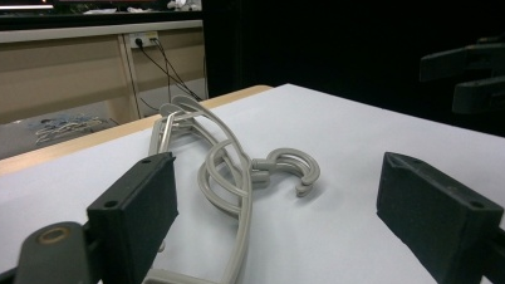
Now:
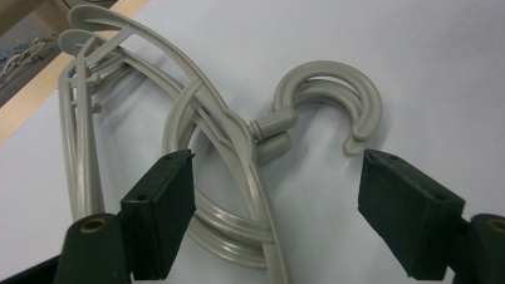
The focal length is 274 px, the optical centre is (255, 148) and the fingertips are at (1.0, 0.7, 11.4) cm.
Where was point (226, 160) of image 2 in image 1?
[235, 177]
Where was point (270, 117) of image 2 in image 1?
[263, 160]
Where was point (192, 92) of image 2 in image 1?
[226, 143]
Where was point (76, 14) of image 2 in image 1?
[176, 99]
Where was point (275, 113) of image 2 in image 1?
[266, 159]
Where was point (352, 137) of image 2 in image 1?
[301, 183]
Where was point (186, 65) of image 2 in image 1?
[228, 133]
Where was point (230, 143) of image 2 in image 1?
[239, 169]
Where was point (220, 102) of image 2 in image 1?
[241, 150]
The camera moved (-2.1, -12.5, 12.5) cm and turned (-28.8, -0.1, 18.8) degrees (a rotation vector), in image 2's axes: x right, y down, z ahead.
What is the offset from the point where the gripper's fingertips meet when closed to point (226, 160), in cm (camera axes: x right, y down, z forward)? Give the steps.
Same point in image 1: (235, 177)
Lens distortion: small
Without the rotation = (235, 177) rotated by (28.8, 0.1, -18.8) degrees = (221, 41)
Disparity in y = 41 - 160 = -119 px
Pixels from centre = 41 - 148 = -107 px
Depth = (focal length * move down - pixels from centre * move ahead) / disparity = (274 * (-12.5) - (-107) * 12.5) / (-119) = (-3425 - (-1337.5)) / (-119) = -2087.5 / (-119) = 17.5 cm
Right of the camera = (x - centre x) * depth / focal length = (226 - 255) * 17.5 / 274 = -1.9 cm
Down from the camera = (y - centre y) * depth / focal length = (160 - 148) * 17.5 / 274 = 0.8 cm
Offset = (right, down, depth) - fingertips = (-1.9, 0.8, 17.5) - (1.0, 0.7, 11.4) = (-2.9, 0.1, 6.1) cm
Between the fingers? no
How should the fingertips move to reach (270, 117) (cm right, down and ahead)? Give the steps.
Same point in image 1: (263, 160)
Lens distortion: small
Without the rotation = (263, 160) rotated by (28.8, 0.1, -18.8) degrees = (244, 12)
Disparity in y = 12 - 117 = -105 px
Pixels from centre = 12 - 148 = -136 px
Depth = (focal length * move down - pixels from centre * move ahead) / disparity = (274 * (-12.5) - (-136) * 12.5) / (-105) = (-3425 - (-1700)) / (-105) = -1725 / (-105) = 16.4 cm
Right of the camera = (x - centre x) * depth / focal length = (270 - 255) * 16.4 / 274 = 0.9 cm
Down from the camera = (y - centre y) * depth / focal length = (117 - 148) * 16.4 / 274 = -1.9 cm
Offset = (right, down, depth) - fingertips = (0.9, -1.9, 16.4) - (1.0, 0.7, 11.4) = (-0.1, -2.6, 5.0) cm
Between the fingers? no
